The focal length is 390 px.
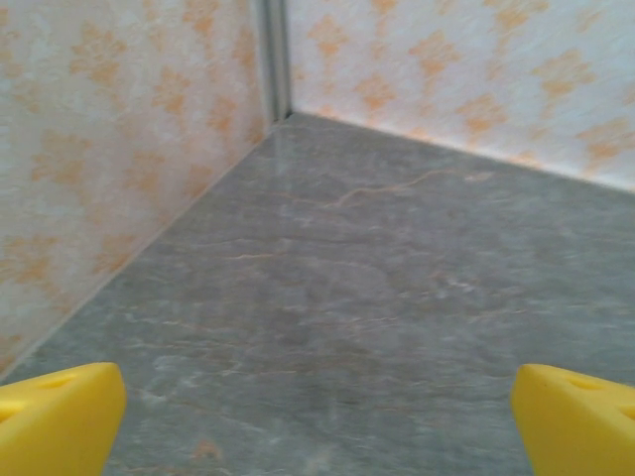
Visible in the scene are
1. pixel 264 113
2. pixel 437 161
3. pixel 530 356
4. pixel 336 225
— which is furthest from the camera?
pixel 264 113

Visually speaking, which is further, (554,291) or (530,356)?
(554,291)

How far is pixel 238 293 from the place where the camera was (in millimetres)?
350

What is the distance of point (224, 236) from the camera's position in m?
0.401

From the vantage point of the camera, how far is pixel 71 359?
30.8 centimetres

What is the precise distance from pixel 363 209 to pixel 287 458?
0.837 feet

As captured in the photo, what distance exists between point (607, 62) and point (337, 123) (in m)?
0.311

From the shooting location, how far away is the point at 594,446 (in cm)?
6.8

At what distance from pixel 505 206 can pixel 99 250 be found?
1.423 feet

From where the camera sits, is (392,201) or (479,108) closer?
(392,201)

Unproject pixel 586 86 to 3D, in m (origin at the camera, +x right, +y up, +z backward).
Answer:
(0.298, 0.166, -0.420)

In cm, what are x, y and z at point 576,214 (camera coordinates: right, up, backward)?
(28.1, 2.6, -41.2)

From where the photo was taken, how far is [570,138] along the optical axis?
0.460 metres

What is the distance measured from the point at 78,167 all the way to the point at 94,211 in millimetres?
50

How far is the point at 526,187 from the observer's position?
1.459 ft

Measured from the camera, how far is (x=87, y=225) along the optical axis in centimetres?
38.1

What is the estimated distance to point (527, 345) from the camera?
1.007ft

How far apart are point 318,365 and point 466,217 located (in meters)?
0.228

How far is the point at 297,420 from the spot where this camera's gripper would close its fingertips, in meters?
0.201

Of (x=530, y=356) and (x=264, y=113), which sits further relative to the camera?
(x=264, y=113)

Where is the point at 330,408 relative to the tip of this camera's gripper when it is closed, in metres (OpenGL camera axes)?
(0.012, -0.086, -0.183)

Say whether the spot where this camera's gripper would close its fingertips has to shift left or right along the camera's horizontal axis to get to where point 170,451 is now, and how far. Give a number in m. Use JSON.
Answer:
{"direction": "left", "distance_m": 0.097}

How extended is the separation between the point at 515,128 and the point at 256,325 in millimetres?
398

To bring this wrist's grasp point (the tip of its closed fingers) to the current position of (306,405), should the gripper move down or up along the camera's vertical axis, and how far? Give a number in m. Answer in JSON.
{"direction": "down", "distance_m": 0.085}

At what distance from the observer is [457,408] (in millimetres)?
275

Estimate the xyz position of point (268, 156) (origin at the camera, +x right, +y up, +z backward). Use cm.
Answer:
(-5.7, 10.6, -50.1)

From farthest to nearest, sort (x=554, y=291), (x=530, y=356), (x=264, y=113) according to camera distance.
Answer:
(x=264, y=113), (x=554, y=291), (x=530, y=356)
